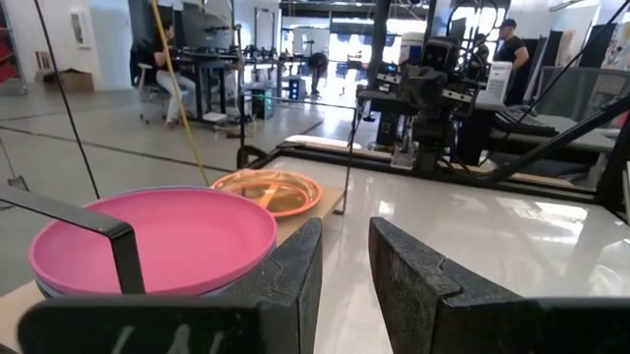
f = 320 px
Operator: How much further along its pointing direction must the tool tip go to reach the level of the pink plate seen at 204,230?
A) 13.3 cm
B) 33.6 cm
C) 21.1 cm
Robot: C) 21.1 cm
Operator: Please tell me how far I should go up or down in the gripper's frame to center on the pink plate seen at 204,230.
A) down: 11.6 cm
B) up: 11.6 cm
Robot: A) down: 11.6 cm
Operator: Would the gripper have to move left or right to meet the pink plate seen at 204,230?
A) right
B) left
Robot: B) left
